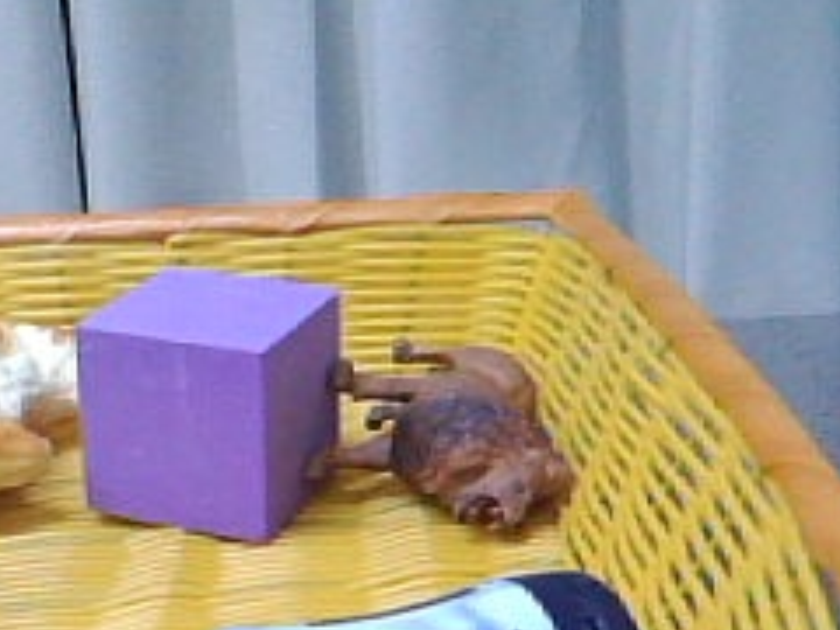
**Question:** is a 200 millimeters opening between the fingers wide enough for the purple block at pixel 208,369? True or false?
**Answer:** True

**Question:** Determine whether the purple block at pixel 208,369 must move left or right to become horizontally centred in the image.
**Answer:** Right

